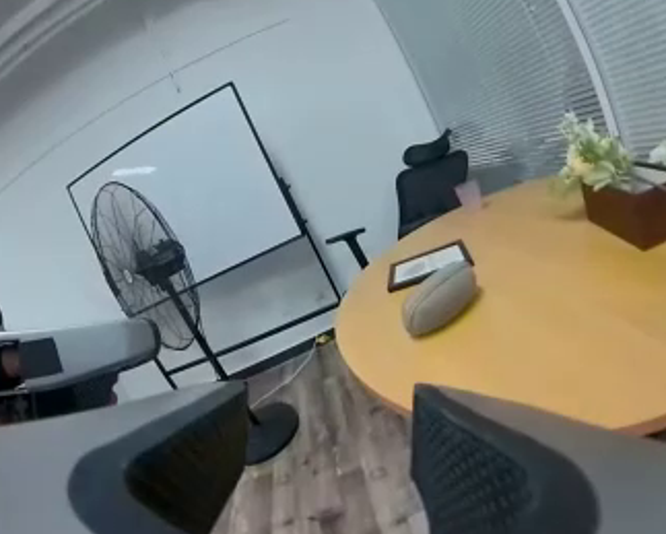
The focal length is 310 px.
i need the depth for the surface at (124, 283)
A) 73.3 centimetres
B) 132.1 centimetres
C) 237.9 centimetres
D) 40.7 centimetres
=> B
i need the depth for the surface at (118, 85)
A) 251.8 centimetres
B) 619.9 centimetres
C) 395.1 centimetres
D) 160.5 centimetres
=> D
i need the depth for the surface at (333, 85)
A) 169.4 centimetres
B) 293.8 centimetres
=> A
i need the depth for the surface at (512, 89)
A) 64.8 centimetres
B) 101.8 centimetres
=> B
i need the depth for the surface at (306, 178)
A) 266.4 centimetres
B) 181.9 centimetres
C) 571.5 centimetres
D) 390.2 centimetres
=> B
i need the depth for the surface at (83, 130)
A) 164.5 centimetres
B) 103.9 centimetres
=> A
